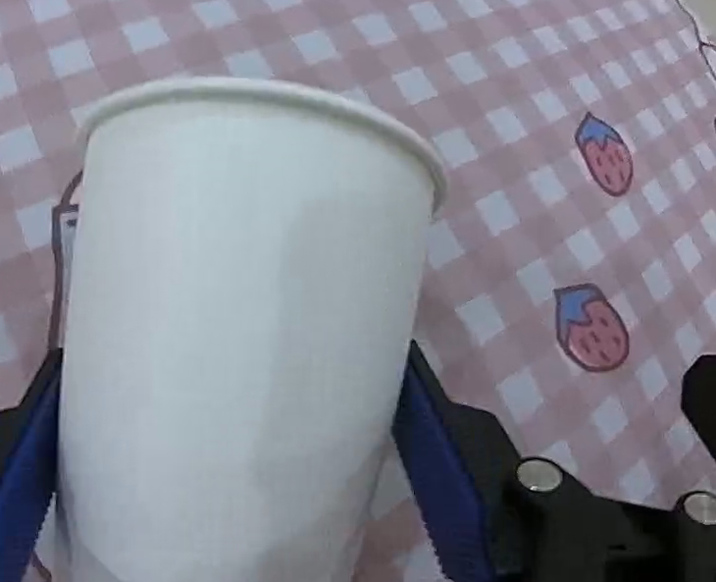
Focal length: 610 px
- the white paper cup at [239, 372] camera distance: 78 mm
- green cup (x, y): not in view
